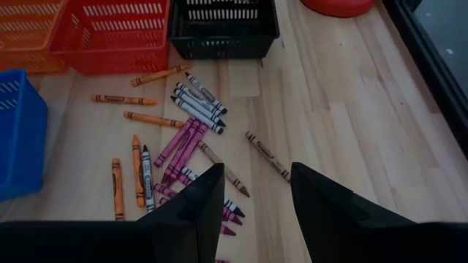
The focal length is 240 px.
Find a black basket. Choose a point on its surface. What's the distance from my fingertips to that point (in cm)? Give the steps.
Where the fingertips would meet: pixel (259, 172), depth ~ 10.9 cm
Black basket: pixel (227, 29), depth ~ 39.6 cm
Forward = object depth - fingertip depth = 39.6 - 10.9 = 28.7 cm
Right of the fingertips ~ -2.7 cm
Down from the fingertips ~ -19.0 cm
Distance = sqrt(forward**2 + right**2 + down**2) = sqrt(28.7**2 + (-2.7)**2 + (-19.0)**2) = 34.5 cm
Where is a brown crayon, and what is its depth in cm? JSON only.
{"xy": [270, 157], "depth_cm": 29.3}
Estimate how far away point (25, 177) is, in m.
0.247
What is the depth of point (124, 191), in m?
0.275
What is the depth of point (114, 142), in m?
0.304
